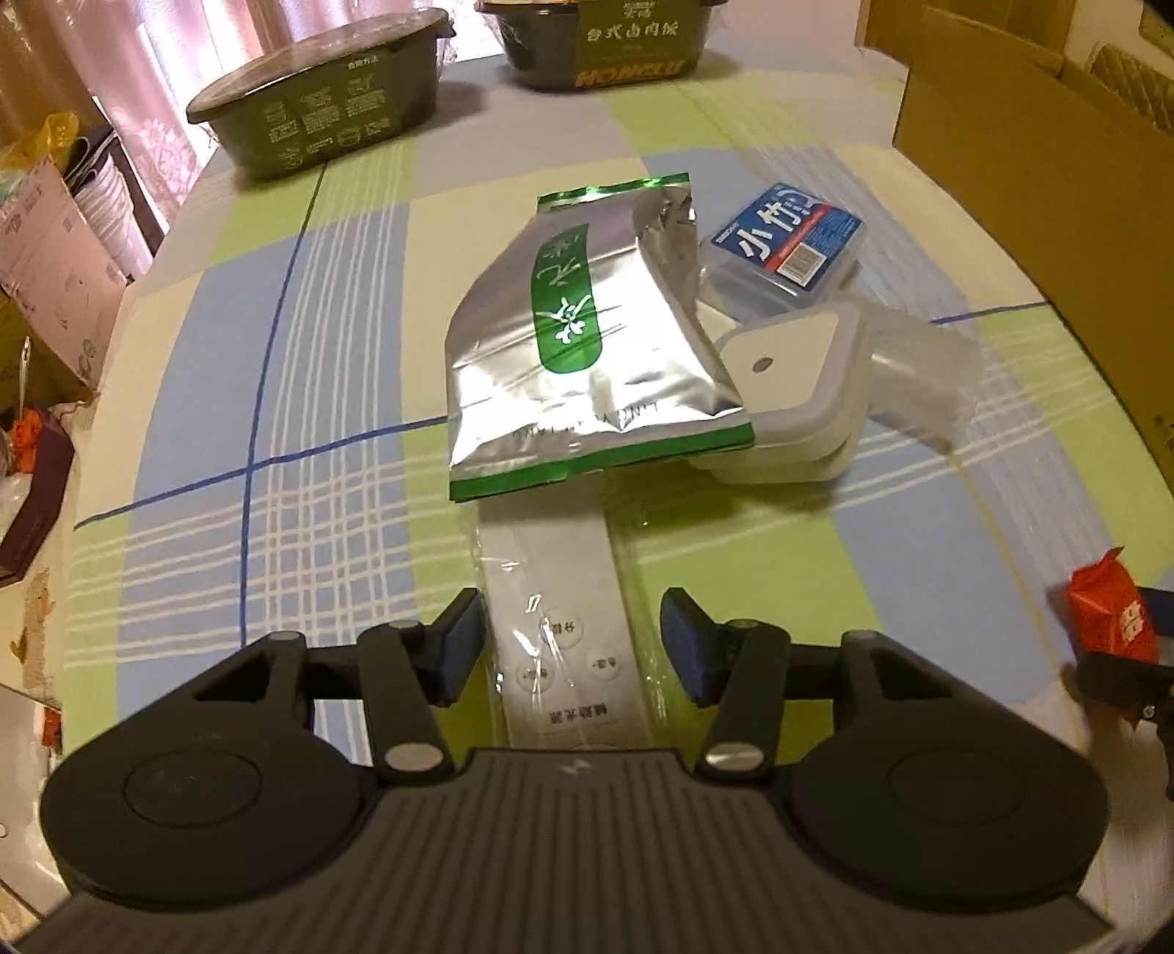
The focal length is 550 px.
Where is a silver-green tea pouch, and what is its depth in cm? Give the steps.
Position in the image: (588, 346)
Endpoints: (446, 359), (695, 310)
Span in the image = √((695 - 446)² + (359 - 310)²) = 254 px
Actual span ≈ 7.7 cm
Depth = focal length · actual span / span in the image = 550 · 7.7 / 254 = 16.7 cm
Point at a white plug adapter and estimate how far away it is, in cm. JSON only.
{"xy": [793, 382], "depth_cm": 16.1}
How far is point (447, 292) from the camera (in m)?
0.251
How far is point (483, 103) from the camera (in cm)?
36.8
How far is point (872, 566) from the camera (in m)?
0.175
